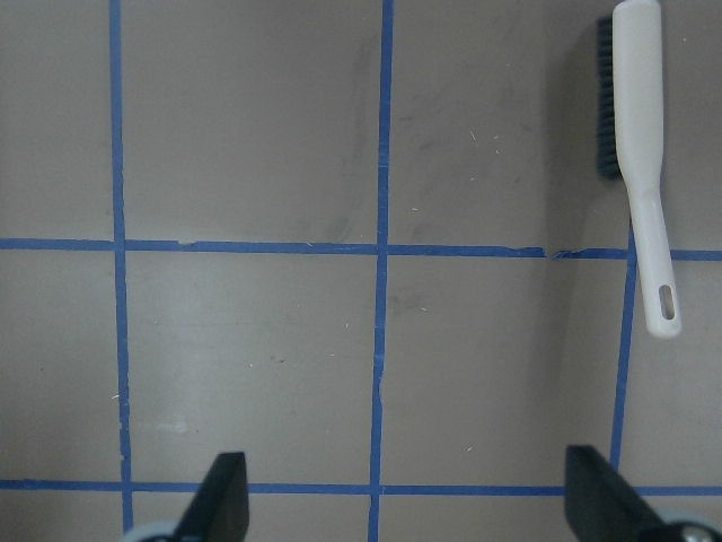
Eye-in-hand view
Need depth of the point at (209, 385) from the camera. Measure in meters. 0.503
Compute the depth of the point at (153, 278) in camera coordinates. Measure in meters. 0.489
Where along the depth axis is the point at (610, 17), counting from the camera (meters)? 0.465
Can you tell how far the point at (73, 256) is from the camera (meters)? 0.486
